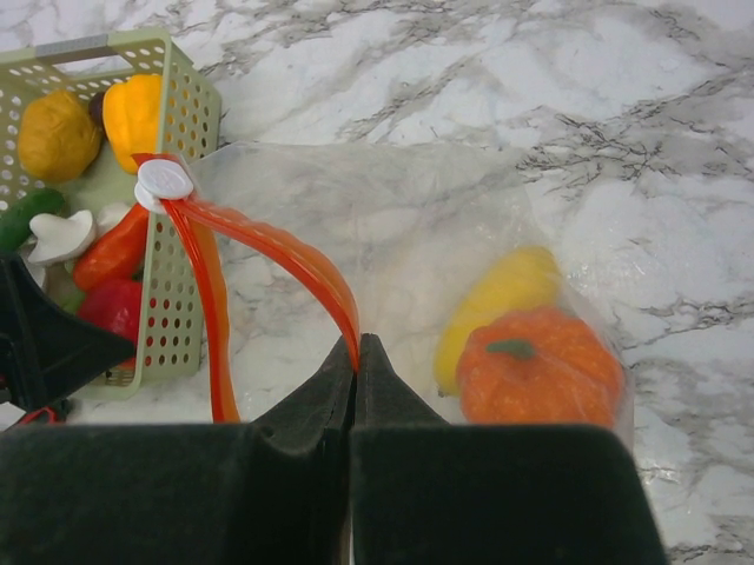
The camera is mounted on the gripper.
The longest visible dimension of the yellow pepper is 7.9 cm.
Measured from the camera, the orange-red zipper is 13.9 cm away.
A straight line from the yellow pepper at column 132, row 108 to the yellow fruit at column 501, row 294 would be 33.1 cm long.
